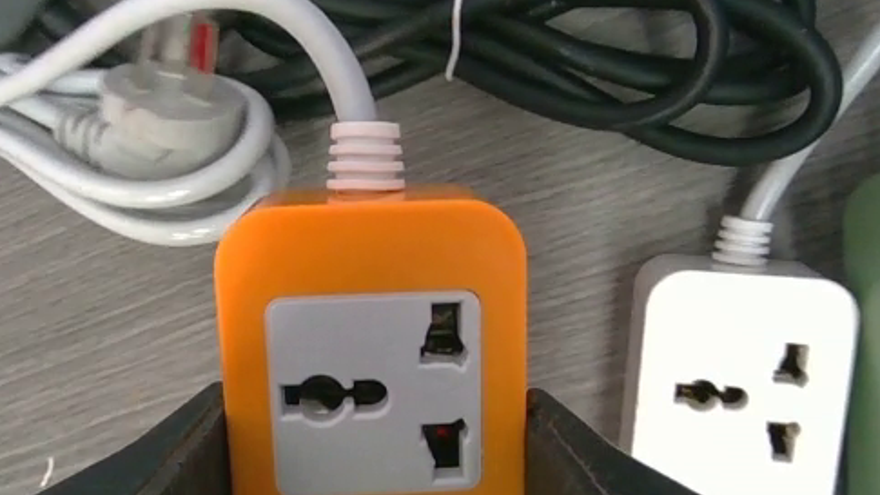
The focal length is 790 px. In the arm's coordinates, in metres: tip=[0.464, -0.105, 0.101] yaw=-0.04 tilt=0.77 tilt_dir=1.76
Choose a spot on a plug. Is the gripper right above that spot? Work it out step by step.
Plug: at (739, 363)
Spot straight below the gripper: (375, 404)
Gap right in the picture ≈ 0.076 m
Gap up in the picture ≈ 0.000 m
Picture right, in the arm's axes = (cos(yaw), sin(yaw)) = (cos(-0.04), sin(-0.04)) = (0.999, -0.040)
Picture up, in the arm's axes = (-sin(yaw), cos(yaw)) = (0.040, 0.999)
Move = gap right × picture right + gap up × picture up = 0.076 × (0.999, -0.040) + 0.000 × (0.040, 0.999) = (0.076, -0.003) m
Target = tip + move = (0.464, -0.105) + (0.076, -0.003) = (0.540, -0.108) m
Length of the move = √(0.076² + (-0.003)²) = 0.076 m
Lined up (within 0.02 m)? 0.076 ≥ 0.02, so no
